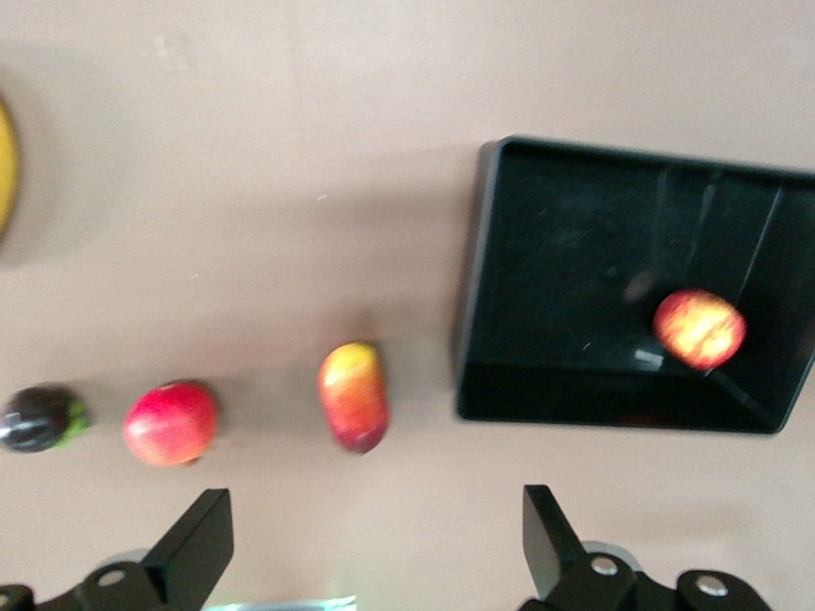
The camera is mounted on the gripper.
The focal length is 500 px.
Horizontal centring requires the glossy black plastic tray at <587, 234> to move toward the left.
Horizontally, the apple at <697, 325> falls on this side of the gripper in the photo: right
